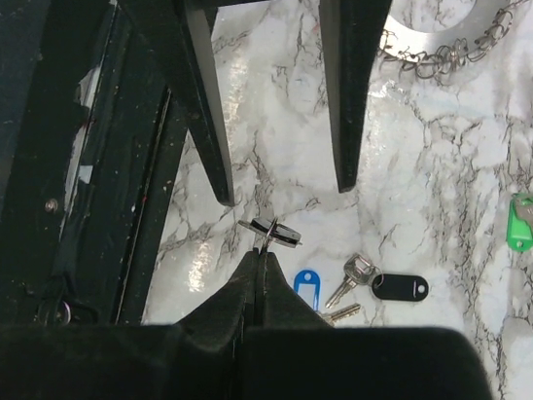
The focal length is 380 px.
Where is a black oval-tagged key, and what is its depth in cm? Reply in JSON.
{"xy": [401, 287], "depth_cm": 32.1}
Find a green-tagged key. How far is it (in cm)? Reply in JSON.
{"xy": [519, 237], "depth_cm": 31.8}
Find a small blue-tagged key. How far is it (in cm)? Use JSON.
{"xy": [307, 279], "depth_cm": 32.8}
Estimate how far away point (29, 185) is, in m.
0.345
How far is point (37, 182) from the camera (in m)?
0.345
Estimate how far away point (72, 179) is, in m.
0.343
